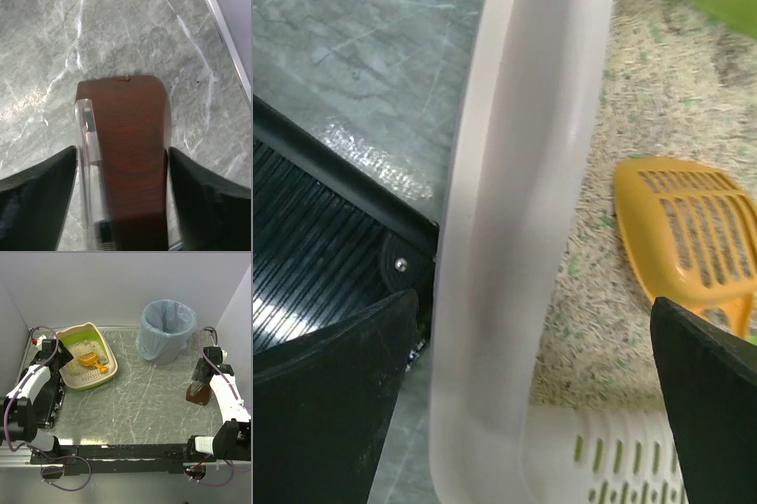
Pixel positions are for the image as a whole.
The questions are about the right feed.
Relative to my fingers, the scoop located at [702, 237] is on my right.
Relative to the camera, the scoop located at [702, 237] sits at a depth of 24.5 cm.
